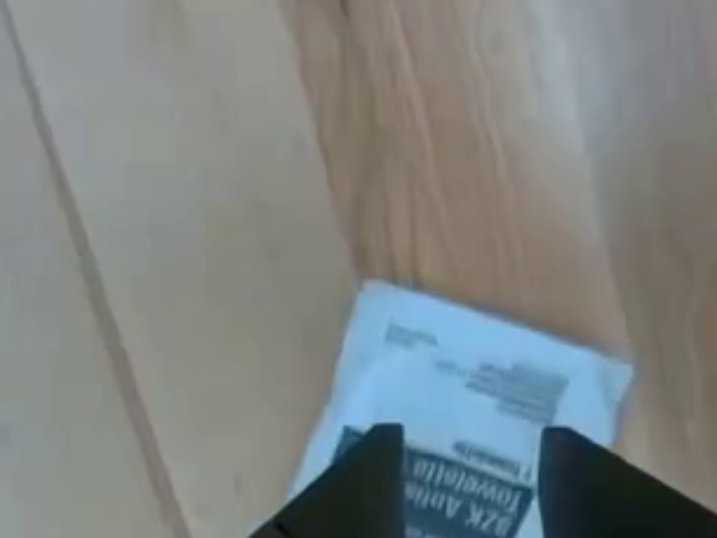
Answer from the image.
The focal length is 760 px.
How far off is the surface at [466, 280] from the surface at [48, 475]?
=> My estimate is 3.3 inches.
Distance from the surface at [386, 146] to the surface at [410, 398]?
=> Roughly 1.7 inches in a straight line.
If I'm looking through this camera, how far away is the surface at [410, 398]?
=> 5.3 inches from the camera.
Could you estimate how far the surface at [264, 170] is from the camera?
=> Depth: 5.2 inches.
